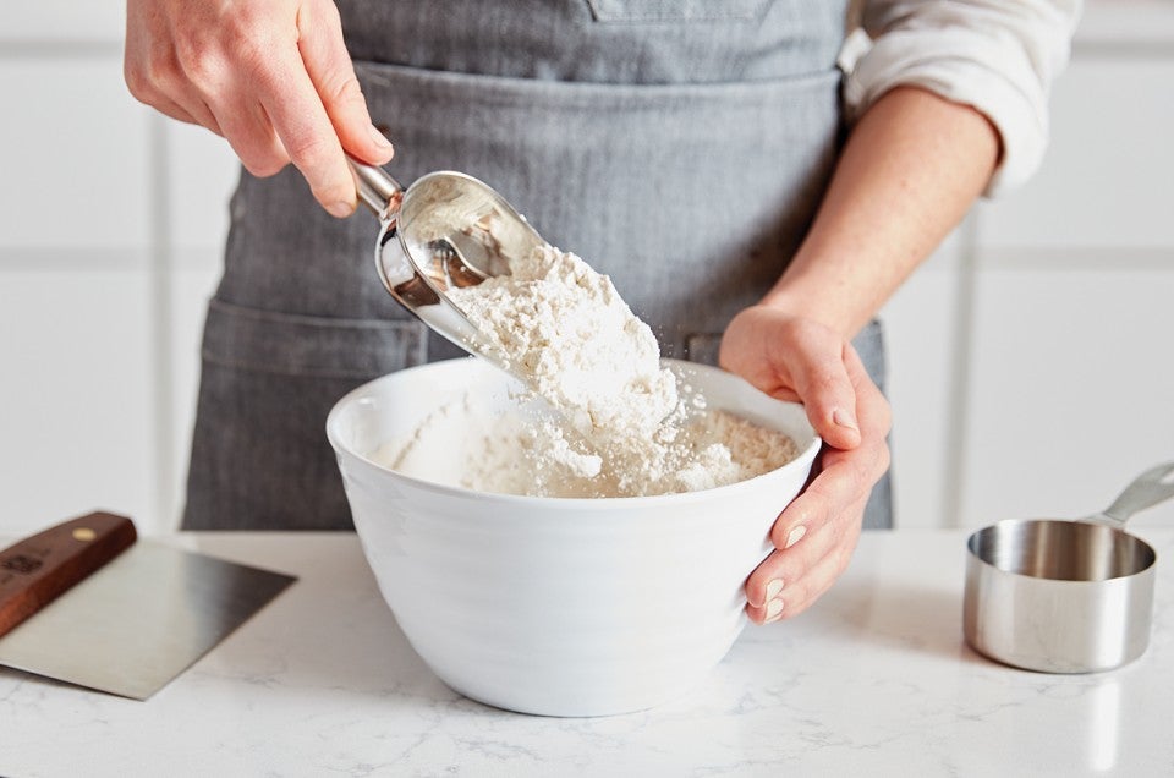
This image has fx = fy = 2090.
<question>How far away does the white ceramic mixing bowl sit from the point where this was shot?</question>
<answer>839 millimeters</answer>
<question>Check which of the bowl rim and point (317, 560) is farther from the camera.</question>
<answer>Point (317, 560)</answer>
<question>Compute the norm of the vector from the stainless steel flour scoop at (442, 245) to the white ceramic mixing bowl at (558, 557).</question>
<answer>177 millimeters</answer>
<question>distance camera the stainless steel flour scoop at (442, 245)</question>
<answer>943 millimeters</answer>
